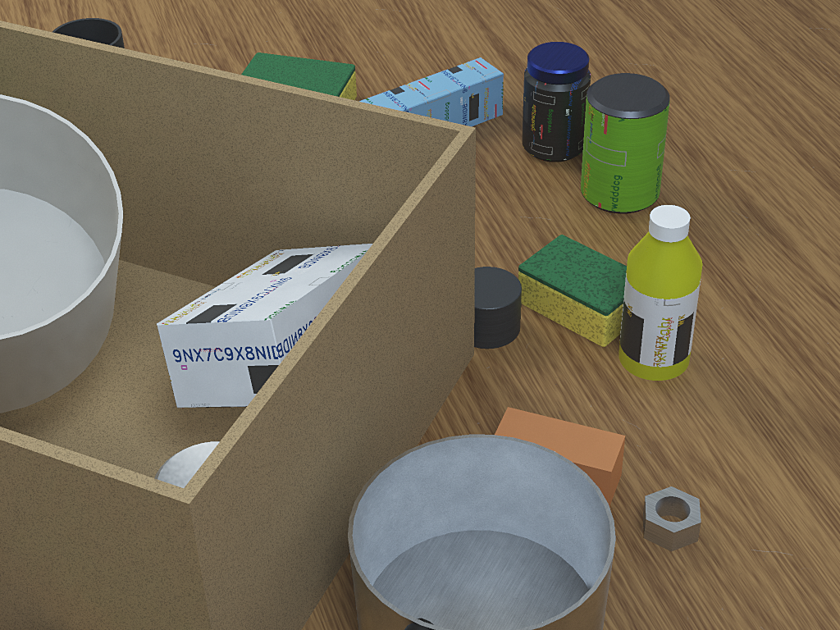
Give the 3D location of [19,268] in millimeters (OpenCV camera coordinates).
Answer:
(-300, -35, 1086)

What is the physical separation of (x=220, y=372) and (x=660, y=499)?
0.326 metres

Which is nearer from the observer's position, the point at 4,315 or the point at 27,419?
the point at 4,315

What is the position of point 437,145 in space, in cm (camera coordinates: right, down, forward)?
(1.3, -12.4, 106.6)

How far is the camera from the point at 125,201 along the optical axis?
1.245 m

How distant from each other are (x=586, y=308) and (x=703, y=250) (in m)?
0.169

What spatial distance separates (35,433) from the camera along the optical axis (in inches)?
44.40

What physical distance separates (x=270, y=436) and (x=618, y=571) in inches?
11.83

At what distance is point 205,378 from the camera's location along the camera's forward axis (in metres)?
1.008

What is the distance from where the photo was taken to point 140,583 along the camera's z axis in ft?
2.773

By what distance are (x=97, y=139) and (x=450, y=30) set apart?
527mm

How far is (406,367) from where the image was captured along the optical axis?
1.045 metres

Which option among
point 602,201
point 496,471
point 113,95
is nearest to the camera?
point 496,471

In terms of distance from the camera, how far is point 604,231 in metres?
1.319

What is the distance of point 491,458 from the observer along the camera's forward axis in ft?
3.272

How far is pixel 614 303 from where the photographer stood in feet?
3.863

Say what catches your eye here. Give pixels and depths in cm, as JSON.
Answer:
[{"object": "sponge", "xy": [575, 289], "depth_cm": 119.3}, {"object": "nut", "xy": [675, 508], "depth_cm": 104.8}]

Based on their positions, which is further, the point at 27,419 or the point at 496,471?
the point at 27,419
